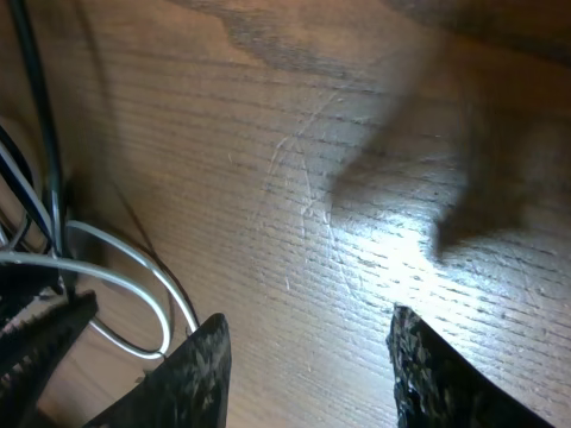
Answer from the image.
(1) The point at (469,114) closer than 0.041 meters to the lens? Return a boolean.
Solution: false
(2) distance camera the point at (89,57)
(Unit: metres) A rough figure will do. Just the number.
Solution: 0.14
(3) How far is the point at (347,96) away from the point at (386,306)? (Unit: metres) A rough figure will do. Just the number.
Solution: 0.06
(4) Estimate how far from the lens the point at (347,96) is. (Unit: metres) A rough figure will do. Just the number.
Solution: 0.10
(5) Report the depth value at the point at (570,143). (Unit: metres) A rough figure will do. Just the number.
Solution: 0.08
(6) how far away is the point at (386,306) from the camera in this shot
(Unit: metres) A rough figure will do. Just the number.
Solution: 0.12
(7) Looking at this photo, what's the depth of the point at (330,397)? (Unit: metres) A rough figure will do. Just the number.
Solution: 0.15
